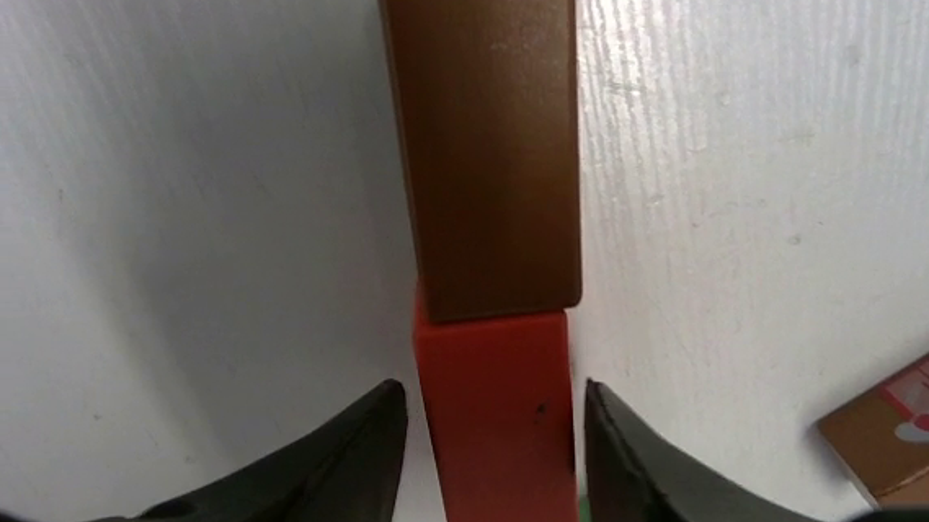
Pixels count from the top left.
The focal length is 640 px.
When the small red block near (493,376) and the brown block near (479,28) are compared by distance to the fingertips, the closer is the small red block.
